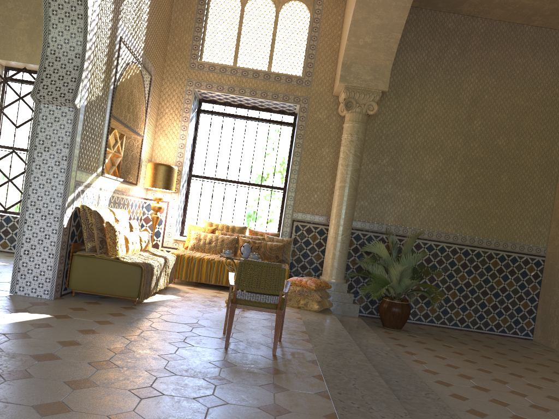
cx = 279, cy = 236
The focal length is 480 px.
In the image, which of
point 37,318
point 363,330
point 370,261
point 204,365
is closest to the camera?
point 204,365

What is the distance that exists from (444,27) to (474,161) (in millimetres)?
3652

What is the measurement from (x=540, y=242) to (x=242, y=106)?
8973 mm

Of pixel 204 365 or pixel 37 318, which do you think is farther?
pixel 37 318

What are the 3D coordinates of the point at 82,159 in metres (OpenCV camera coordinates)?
(-3.35, -1.32, 8.23)

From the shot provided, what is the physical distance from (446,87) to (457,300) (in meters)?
5.73

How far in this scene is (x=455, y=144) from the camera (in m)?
12.9

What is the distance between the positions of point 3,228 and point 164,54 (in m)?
6.21

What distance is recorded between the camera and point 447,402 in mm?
6639

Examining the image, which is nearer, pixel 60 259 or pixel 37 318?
pixel 37 318

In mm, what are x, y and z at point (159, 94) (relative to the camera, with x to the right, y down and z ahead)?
(-3131, -3706, 12573)

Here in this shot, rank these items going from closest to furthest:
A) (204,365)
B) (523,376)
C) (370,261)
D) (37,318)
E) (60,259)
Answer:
(204,365)
(37,318)
(60,259)
(523,376)
(370,261)

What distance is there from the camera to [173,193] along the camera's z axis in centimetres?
1277

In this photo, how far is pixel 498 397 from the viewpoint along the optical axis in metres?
7.22

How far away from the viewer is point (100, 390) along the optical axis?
4359 millimetres

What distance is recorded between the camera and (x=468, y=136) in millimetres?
12929

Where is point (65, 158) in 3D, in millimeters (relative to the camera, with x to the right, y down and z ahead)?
(-3433, -1250, 7744)

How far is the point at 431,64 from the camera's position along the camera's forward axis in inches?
506

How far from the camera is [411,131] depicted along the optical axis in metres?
12.9

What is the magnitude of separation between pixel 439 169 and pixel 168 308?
27.1 ft

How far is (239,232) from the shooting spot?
1258 centimetres

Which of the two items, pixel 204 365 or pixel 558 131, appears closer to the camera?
pixel 204 365

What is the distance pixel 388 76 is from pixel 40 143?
314 inches
